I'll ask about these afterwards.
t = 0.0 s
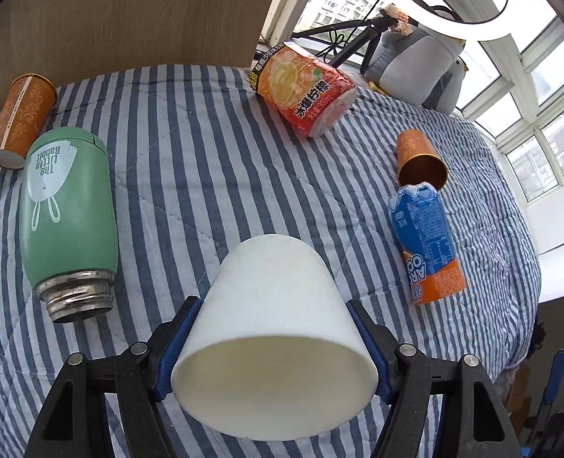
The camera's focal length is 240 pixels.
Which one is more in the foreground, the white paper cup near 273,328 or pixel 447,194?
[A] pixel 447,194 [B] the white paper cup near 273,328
[B]
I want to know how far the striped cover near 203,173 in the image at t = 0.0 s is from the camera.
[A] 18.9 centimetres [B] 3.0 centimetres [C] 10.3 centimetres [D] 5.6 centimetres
[A]
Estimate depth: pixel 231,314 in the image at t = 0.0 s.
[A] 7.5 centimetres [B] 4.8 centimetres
[A]
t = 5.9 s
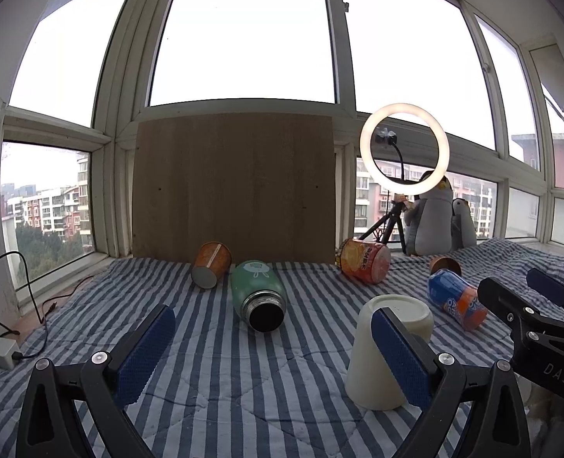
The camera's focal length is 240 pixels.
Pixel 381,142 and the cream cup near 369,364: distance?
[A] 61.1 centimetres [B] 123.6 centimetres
[A]
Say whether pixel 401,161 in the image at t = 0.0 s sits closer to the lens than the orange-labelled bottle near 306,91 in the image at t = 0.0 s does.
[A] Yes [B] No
[B]
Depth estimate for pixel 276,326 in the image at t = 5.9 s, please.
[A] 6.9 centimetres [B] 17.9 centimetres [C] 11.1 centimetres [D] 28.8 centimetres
[D]
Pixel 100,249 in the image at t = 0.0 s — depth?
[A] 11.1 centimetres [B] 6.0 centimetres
[A]
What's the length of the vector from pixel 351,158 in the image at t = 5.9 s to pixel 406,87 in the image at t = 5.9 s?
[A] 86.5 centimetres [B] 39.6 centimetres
[B]
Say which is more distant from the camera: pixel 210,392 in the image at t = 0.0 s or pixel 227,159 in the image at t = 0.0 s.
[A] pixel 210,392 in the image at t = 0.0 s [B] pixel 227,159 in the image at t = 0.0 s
[B]
